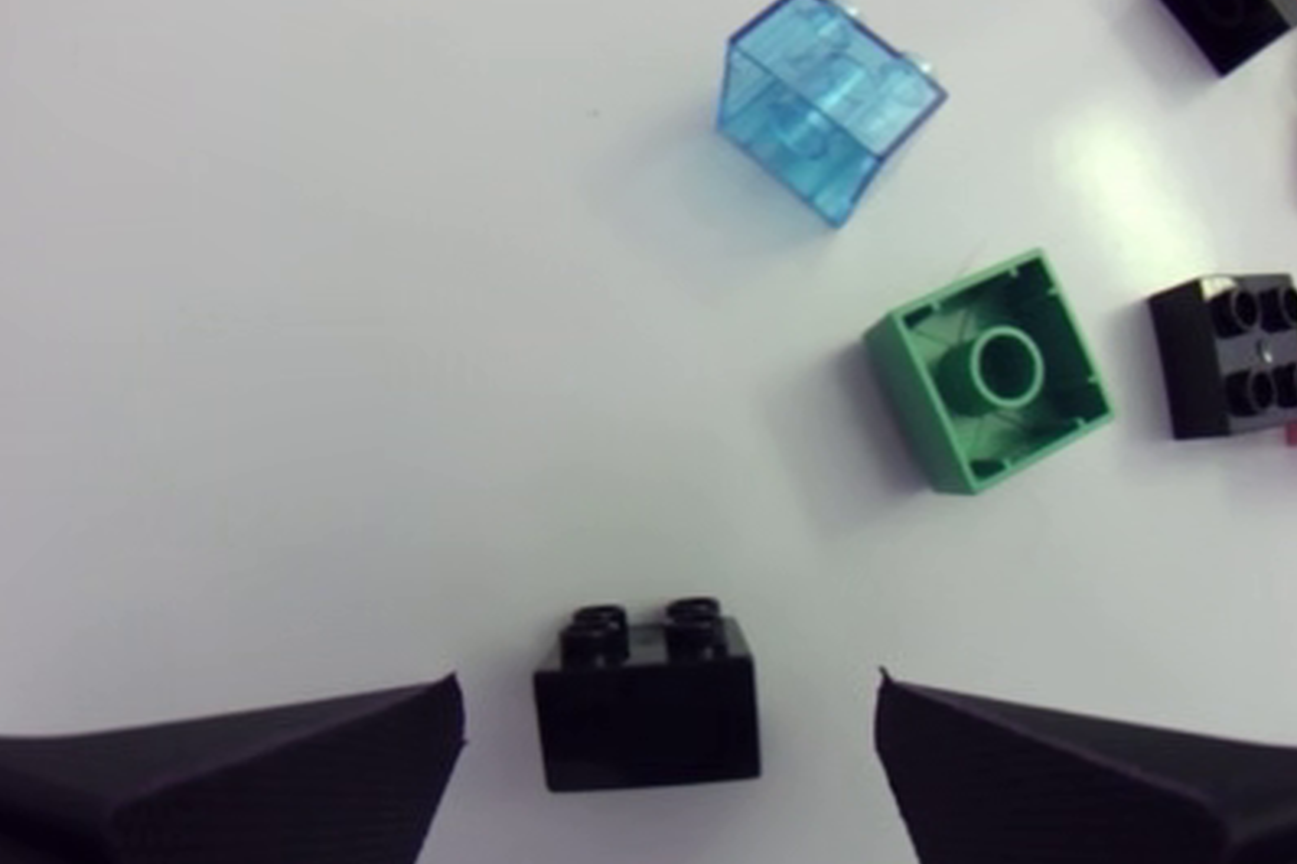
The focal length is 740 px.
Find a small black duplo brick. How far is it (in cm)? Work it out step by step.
Position in the image: (646, 692)
Opposite edges: (537, 703), (755, 686)
Span in the image = √((755 − 537)² + (703 − 686)²) = 219 px
Physical span ≈ 3.1 cm
Depth = focal length × physical span / span in the image = 740 × 3.1 / 219 = 10.5 cm
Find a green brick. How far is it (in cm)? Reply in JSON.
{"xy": [992, 370], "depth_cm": 11.6}
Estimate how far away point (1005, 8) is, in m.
0.13
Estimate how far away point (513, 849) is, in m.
0.14
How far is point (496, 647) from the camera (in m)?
0.13
